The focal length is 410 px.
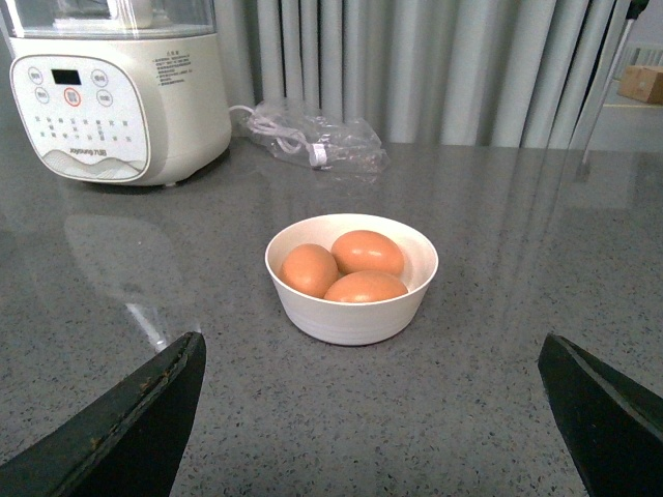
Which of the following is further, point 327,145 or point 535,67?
point 535,67

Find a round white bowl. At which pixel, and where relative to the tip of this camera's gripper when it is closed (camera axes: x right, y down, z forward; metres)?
[352, 316], offset (0.004, 0.014, 0.144)

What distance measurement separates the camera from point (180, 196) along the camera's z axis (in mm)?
483

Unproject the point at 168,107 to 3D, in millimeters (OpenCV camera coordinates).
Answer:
(-177, -158, 442)

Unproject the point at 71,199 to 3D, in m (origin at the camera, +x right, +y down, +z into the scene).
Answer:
(-0.302, -0.063, 0.475)

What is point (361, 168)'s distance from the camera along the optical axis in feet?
1.83

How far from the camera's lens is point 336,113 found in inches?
26.33

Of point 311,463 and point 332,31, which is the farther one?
point 332,31

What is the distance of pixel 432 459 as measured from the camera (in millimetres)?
205

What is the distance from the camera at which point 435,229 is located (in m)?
0.42

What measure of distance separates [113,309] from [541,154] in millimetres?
611

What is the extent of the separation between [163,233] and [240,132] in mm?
328

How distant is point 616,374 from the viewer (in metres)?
0.08

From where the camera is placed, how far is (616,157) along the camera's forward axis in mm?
616

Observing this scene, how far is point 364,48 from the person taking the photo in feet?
2.02

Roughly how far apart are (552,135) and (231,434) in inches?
26.32

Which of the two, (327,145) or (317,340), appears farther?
(327,145)

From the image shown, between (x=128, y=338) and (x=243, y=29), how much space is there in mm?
534
